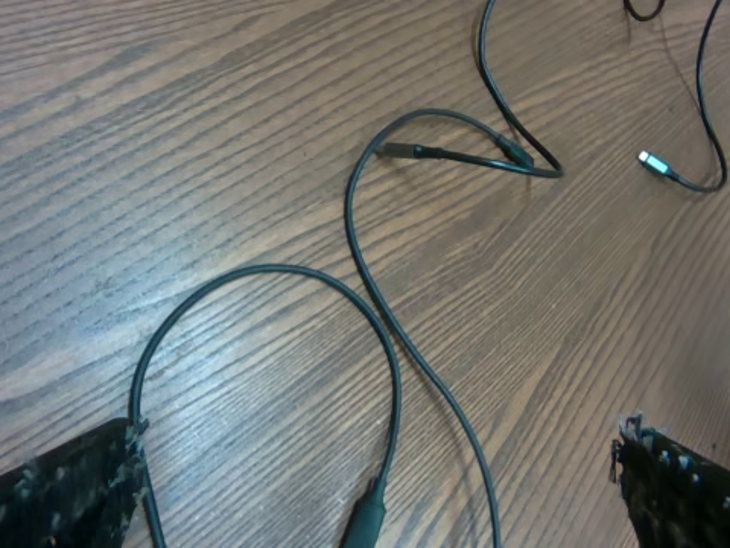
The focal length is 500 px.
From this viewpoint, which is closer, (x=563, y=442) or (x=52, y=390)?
(x=52, y=390)

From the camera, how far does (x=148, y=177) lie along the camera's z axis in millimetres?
250

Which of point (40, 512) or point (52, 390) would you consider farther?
point (52, 390)

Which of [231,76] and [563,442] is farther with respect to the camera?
[563,442]

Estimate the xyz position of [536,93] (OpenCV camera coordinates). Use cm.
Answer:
(14.0, -14.7, 39.6)

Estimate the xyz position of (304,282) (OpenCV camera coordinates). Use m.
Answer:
(-0.032, 0.005, 0.269)

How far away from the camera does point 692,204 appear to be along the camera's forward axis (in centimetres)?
45.1

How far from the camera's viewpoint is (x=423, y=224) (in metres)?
0.31

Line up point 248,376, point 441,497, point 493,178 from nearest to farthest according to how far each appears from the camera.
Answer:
point 248,376 → point 441,497 → point 493,178

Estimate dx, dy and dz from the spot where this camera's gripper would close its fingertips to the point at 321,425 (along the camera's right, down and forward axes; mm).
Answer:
(-25, 42, 155)

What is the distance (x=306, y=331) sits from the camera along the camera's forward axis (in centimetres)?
26.1

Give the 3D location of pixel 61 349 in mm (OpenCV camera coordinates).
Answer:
(-129, 32, 215)

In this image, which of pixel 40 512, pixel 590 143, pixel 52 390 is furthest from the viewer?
pixel 590 143

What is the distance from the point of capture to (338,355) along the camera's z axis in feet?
0.87

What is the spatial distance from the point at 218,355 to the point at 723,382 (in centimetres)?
40.5

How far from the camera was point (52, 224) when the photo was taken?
8.94 inches

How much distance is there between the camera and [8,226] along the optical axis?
0.22 meters

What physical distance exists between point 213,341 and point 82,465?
6.41 inches

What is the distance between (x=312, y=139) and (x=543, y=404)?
22.0 centimetres

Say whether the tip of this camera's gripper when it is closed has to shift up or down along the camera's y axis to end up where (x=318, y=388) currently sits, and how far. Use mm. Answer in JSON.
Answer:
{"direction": "down", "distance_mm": 25}

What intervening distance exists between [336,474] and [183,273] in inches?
4.90

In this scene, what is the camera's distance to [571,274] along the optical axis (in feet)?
1.17

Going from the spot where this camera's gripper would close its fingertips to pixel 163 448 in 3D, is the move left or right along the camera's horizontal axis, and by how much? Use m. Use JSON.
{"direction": "left", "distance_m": 0.092}

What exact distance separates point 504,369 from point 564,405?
0.175 ft

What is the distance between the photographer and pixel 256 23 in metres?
0.30

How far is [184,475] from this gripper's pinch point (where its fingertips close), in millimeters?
159

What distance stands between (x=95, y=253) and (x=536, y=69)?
0.36 m
